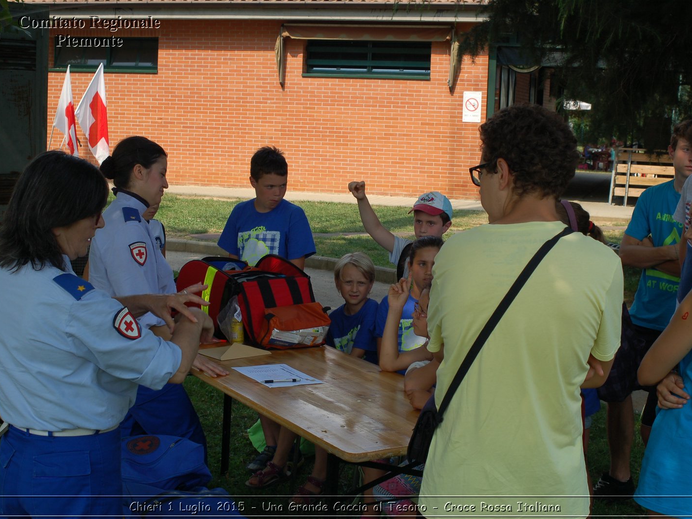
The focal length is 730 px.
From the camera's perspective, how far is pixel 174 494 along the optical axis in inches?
109

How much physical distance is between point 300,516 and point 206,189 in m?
14.3

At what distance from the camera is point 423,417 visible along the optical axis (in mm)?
2025

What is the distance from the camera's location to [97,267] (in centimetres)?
311

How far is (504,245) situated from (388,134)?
48.5 ft

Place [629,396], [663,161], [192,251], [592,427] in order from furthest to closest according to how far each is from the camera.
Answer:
[663,161] → [192,251] → [592,427] → [629,396]

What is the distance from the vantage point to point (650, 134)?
7.78 m

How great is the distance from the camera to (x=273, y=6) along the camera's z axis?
15.8 meters

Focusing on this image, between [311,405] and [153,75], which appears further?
[153,75]

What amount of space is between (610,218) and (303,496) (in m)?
12.0

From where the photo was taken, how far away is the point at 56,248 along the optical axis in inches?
85.6

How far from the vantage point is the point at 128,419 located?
3.37 meters

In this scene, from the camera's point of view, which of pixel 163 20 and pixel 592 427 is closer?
pixel 592 427

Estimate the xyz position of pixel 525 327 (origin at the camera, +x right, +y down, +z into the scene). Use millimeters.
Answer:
(449, 170, 1824)

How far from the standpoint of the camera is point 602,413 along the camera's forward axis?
518 centimetres

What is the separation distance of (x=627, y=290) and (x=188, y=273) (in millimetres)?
6102

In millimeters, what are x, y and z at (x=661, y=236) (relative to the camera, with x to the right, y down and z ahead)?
(1731, -125, 4005)

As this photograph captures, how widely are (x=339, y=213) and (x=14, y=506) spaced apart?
38.5 ft

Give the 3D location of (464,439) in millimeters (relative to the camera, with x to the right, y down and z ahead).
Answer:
(311, 473, 1912)

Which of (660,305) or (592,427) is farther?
(592,427)

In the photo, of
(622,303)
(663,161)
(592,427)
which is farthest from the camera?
(663,161)

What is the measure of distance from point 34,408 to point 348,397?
129cm

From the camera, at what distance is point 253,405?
9.44ft
